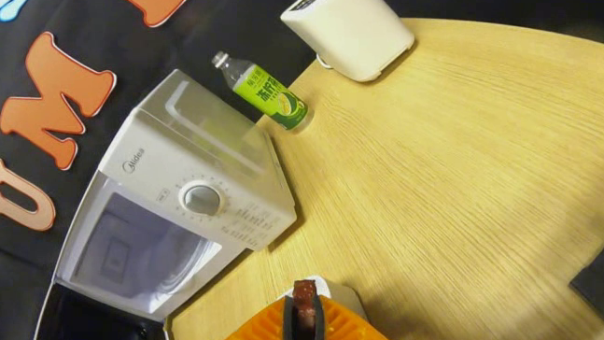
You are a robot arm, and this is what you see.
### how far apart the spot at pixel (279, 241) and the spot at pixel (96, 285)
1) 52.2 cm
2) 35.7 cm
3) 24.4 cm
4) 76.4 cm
2

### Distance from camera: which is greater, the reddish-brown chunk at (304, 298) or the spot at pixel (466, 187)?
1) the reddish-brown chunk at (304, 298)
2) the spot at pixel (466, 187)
2

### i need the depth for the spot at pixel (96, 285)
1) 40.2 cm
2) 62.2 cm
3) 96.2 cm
1

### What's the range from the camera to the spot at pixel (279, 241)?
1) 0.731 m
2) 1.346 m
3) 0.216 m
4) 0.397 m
4

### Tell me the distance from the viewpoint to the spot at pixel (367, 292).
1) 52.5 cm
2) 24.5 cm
2

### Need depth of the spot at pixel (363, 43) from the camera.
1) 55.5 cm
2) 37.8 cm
2

